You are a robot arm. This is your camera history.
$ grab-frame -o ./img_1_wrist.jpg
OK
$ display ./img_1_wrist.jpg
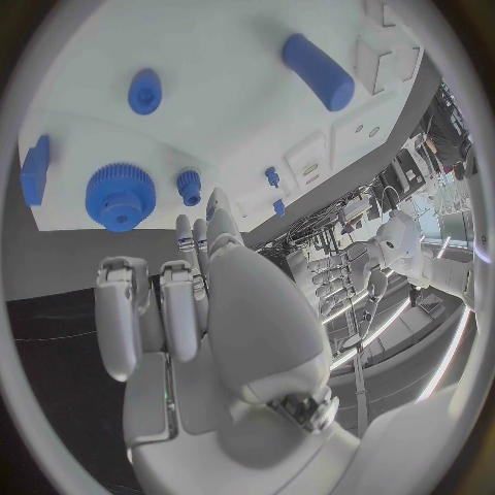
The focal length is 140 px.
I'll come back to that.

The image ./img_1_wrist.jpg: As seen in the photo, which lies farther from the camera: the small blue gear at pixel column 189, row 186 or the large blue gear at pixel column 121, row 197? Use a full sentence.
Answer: Comparing the large blue gear at pixel column 121, row 197 and the small blue gear at pixel column 189, row 186, the more distant object is the small blue gear.
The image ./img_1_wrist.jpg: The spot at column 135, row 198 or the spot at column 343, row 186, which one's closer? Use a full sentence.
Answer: When the spot at column 343, row 186 and the spot at column 135, row 198 are compared by distance to the camera, the closer is the spot at column 135, row 198.
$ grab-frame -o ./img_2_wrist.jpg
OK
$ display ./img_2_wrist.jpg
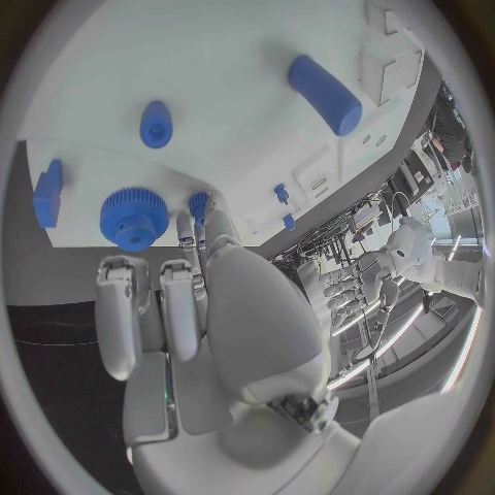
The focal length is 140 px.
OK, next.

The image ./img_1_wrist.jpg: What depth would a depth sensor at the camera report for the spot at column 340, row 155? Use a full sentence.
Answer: The depth of the spot at column 340, row 155 is 0.176 metres.
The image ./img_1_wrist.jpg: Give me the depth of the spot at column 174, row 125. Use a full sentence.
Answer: Along the camera's viewing axis, the spot at column 174, row 125 is 0.061 metres out.
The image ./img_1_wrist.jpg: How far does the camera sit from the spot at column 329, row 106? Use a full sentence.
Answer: The spot at column 329, row 106 appears at a camera distance of 0.039 metres.
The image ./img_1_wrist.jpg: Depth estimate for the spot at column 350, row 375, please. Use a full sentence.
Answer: Seen from the camera, the spot at column 350, row 375 lies at a depth of 2.015 metres.
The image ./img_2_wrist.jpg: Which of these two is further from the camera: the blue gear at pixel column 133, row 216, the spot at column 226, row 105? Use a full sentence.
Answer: Of the pair the blue gear at pixel column 133, row 216 and the spot at column 226, row 105, the one farther out is the blue gear at pixel column 133, row 216.
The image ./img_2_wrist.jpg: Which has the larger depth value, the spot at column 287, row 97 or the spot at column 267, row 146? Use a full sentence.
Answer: Looking at the spot at column 287, row 97 and the spot at column 267, row 146, the one further back is the spot at column 267, row 146.
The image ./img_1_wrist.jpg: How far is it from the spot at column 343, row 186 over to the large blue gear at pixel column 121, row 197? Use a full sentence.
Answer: The distance from the spot at column 343, row 186 to the large blue gear at pixel column 121, row 197 is 0.522 metres.
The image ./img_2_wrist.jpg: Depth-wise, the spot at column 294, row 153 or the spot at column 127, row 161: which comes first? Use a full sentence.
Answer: From the camera's viewpoint, the closer of the spot at column 294, row 153 and the spot at column 127, row 161 is the spot at column 127, row 161.
